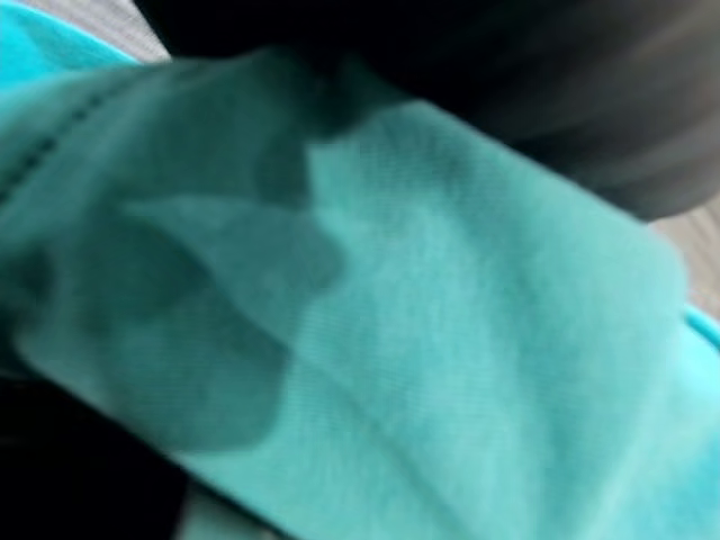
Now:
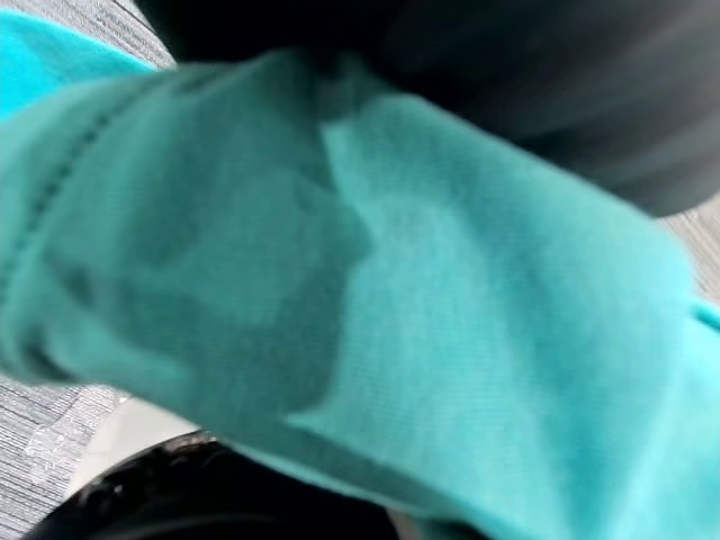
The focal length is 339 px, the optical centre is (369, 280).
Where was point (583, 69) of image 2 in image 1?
on the gripper
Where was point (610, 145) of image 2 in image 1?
on the gripper
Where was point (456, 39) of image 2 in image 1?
on the gripper
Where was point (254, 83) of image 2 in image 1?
moved
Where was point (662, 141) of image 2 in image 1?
on the gripper
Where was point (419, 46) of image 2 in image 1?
on the gripper
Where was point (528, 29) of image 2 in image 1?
on the gripper
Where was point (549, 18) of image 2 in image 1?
on the gripper
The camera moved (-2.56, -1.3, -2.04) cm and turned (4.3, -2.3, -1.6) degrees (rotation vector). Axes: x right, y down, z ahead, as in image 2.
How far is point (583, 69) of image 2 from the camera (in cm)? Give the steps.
Same point in image 1: it moves with the camera, so can't triangulate
Estimated depth: about 5.3 cm
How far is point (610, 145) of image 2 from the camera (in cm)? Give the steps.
Same point in image 1: it moves with the camera, so can't triangulate
Estimated depth: about 6.4 cm
